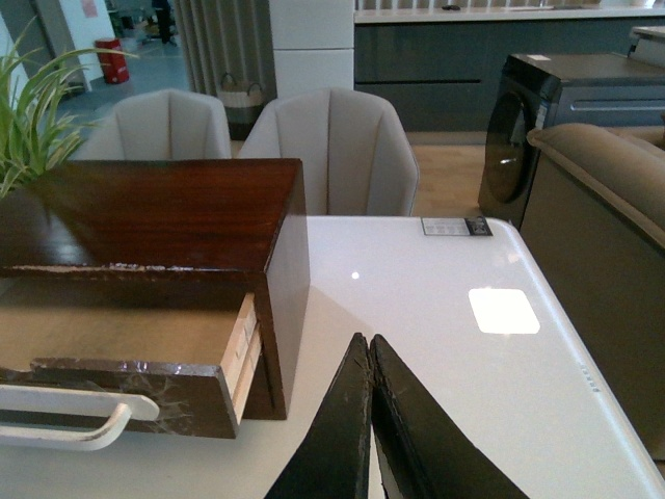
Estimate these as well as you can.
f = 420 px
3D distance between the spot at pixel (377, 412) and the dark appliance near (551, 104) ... 70.8 inches
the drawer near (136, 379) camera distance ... 11.3 inches
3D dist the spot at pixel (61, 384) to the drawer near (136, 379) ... 2.4 inches
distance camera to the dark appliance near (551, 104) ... 61.6 inches
